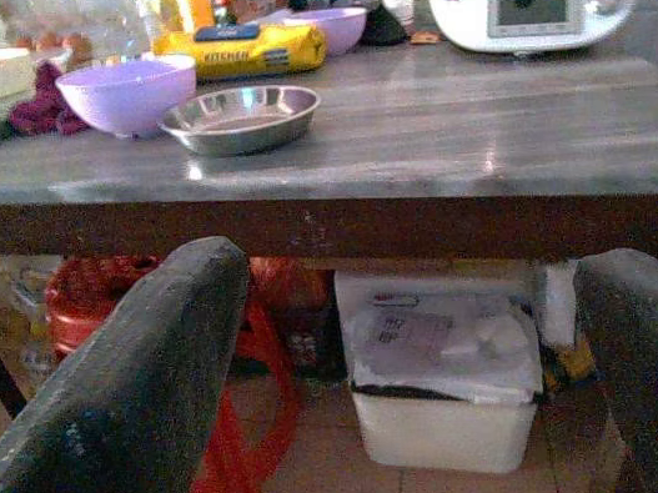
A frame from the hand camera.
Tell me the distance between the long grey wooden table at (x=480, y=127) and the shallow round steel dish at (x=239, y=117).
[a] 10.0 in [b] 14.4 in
a
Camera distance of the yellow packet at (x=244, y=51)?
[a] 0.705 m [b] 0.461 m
a
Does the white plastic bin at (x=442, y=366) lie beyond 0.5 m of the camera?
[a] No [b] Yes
b
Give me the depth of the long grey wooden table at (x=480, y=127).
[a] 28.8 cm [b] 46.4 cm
b
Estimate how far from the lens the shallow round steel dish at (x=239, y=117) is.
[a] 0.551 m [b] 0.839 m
a
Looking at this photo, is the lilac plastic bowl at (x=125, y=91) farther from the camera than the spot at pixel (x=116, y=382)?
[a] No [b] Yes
b
